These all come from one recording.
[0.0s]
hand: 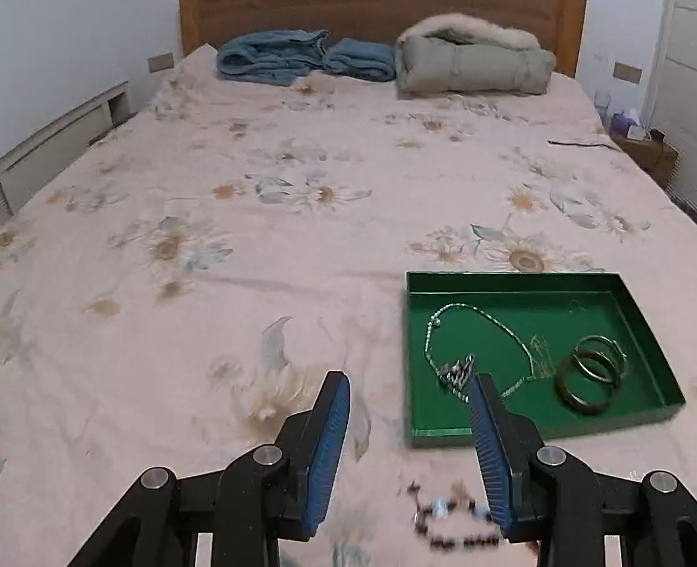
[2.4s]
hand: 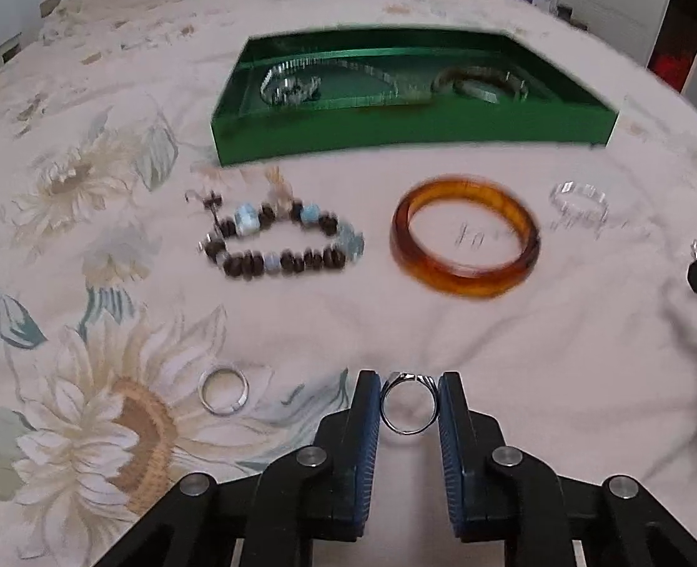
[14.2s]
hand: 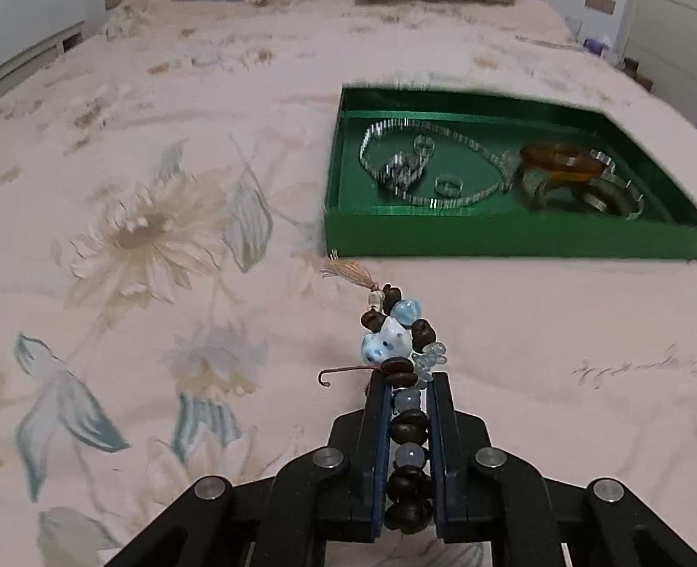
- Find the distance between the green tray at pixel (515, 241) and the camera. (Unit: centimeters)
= 21.2
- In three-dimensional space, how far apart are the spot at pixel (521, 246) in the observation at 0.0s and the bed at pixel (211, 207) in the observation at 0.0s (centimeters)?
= 54.7
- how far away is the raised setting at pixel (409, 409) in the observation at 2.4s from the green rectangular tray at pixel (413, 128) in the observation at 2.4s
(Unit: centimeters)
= 17.6
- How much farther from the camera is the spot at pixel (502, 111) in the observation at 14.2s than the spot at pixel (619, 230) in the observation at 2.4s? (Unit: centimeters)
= 16.9
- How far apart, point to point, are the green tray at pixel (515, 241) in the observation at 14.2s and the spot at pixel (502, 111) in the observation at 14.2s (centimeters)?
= 22.4
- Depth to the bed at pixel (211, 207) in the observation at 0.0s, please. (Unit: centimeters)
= 68.3
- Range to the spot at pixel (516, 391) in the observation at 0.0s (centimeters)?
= 36.2
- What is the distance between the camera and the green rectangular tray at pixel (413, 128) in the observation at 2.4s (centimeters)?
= 23.1
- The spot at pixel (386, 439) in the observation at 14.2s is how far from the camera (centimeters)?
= 8.8
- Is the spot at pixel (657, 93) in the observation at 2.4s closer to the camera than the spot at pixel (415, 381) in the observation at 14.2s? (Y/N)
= N
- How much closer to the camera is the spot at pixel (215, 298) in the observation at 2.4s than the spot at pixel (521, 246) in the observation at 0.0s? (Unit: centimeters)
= 37.2
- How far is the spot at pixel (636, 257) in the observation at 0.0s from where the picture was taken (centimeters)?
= 51.1
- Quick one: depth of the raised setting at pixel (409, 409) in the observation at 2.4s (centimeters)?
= 13.2
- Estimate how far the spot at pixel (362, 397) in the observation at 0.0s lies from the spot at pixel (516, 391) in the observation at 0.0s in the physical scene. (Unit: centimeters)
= 16.0
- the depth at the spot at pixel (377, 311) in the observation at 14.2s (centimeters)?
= 13.7
